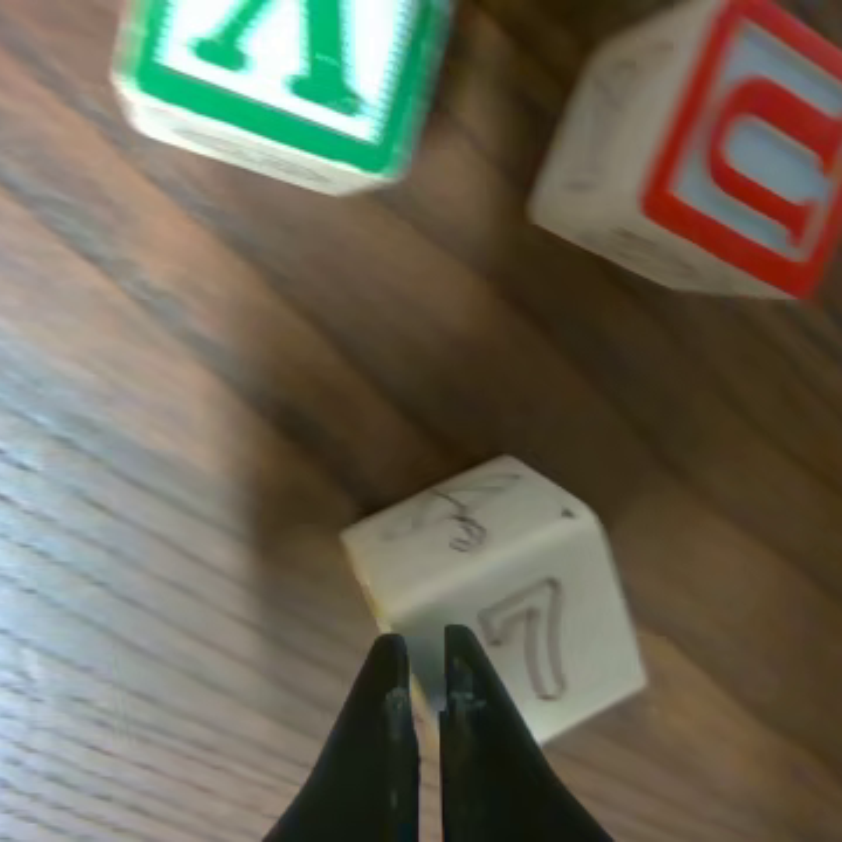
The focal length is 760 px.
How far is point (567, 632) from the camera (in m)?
0.101
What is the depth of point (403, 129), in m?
0.082
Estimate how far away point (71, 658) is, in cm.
11.4
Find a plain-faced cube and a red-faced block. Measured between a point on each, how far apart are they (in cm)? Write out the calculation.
Plain-faced cube: pixel (487, 560), depth: about 9.7 cm
Red-faced block: pixel (726, 120), depth: about 9.2 cm
Offset across the image: about 6.2 cm
Depth offset = 9.7 - 9.2 = 0.5 cm
Straight-line distance = sqrt(offset across the image^2 + depth offset^2) = sqrt(6.2^2 + 0.5^2) = 6.2 cm
